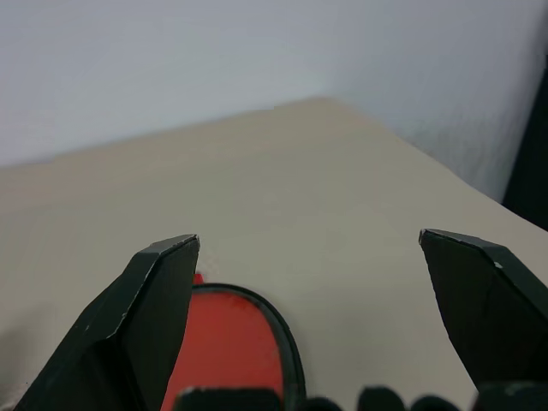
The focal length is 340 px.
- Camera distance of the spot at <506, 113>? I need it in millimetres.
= 797
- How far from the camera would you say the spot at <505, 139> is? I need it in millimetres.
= 840
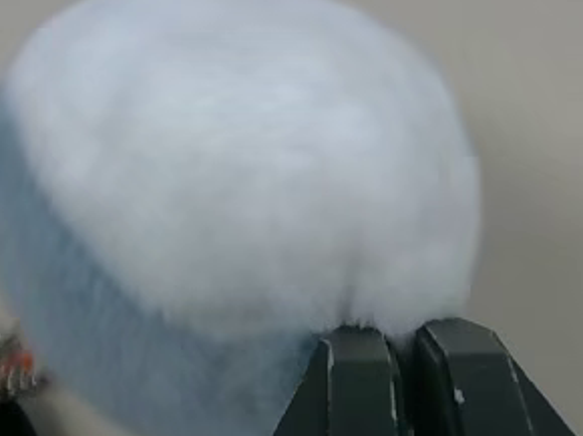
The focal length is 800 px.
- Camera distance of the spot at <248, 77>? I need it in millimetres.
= 103
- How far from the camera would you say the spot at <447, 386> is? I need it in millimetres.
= 76
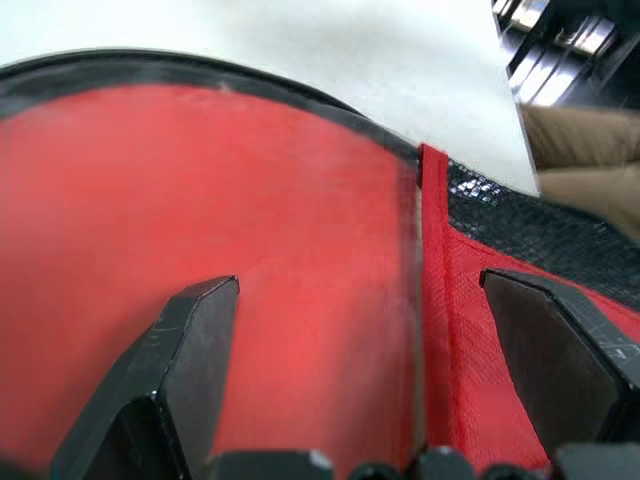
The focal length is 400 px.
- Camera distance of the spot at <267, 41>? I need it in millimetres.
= 228
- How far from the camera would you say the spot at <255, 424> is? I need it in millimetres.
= 96
